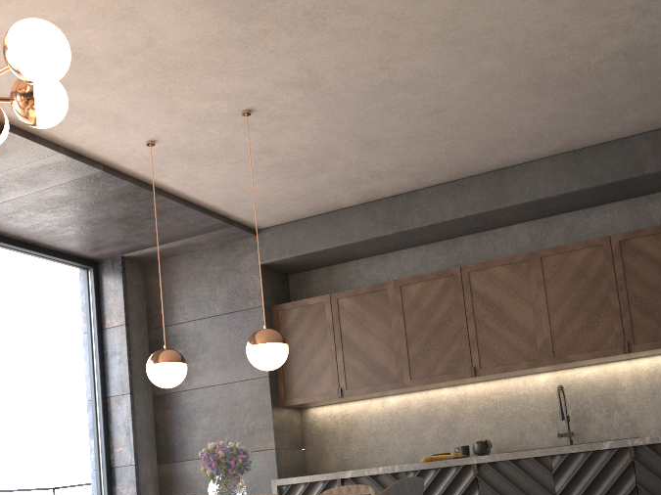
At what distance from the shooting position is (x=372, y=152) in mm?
6025

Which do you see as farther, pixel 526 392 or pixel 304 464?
pixel 304 464

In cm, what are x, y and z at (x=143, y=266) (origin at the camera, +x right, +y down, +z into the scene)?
(-168, 18, 790)

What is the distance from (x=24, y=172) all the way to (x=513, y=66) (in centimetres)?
310

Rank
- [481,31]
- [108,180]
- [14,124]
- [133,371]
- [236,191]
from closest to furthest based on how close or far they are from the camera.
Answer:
[481,31] < [14,124] < [108,180] < [236,191] < [133,371]

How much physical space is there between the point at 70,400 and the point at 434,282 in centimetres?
311

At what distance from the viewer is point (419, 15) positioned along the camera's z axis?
14.5 ft

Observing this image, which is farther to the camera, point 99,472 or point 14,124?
point 99,472

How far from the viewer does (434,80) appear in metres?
5.10

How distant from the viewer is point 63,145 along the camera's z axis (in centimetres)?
549

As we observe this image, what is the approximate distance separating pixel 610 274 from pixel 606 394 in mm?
915

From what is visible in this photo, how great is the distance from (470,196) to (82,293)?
3387mm

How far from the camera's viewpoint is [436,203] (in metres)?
6.72

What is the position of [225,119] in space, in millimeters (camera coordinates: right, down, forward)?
(-620, -748, 5351)

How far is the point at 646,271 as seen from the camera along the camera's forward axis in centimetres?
603

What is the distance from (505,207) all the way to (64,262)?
12.0ft

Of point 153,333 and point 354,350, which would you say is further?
point 153,333

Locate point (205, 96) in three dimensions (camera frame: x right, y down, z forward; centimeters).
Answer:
(-70, -83, 504)

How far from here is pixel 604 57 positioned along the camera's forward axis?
5.01 m

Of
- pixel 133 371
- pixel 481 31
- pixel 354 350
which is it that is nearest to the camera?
pixel 481 31

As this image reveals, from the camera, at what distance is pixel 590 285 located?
20.3ft

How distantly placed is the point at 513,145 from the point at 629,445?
2.21 metres

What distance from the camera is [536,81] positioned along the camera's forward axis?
5.22 m
